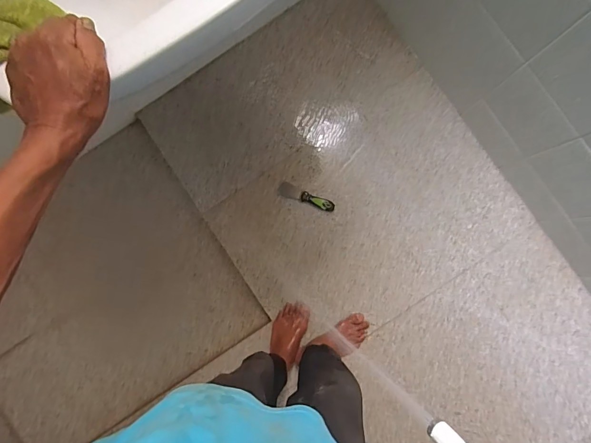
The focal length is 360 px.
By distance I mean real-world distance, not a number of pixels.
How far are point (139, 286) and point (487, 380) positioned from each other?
1132 millimetres

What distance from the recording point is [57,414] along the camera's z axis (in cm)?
116.5

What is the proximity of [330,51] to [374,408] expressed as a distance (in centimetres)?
111.7

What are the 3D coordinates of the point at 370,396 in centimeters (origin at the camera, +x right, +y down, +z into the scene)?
(22.6, 52.6, 109.5)

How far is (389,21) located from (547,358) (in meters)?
1.142

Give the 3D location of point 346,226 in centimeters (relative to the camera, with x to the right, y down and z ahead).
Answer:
(15.7, 1.7, 113.0)

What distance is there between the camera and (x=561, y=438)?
1.088m

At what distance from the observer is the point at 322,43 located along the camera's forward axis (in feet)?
3.798

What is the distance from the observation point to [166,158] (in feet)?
3.836

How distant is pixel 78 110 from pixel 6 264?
5.63 inches

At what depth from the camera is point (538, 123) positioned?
87.4 centimetres

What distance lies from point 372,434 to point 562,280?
2.428 ft

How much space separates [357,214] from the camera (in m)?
1.138

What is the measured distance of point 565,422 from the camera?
109.5 cm

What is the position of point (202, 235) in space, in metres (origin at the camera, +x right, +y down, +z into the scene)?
(-0.298, 0.045, 1.171)

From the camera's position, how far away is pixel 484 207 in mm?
1120

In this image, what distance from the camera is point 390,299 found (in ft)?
3.683

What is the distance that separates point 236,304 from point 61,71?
93.5cm
